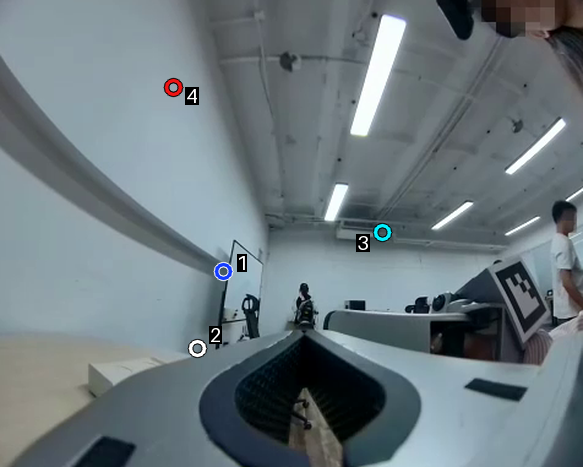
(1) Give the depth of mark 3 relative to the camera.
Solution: 442 centimetres
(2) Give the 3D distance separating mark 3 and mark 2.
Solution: 452 centimetres
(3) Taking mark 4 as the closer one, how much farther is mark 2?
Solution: 78 centimetres
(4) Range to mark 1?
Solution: 247 centimetres
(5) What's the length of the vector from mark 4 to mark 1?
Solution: 214 centimetres
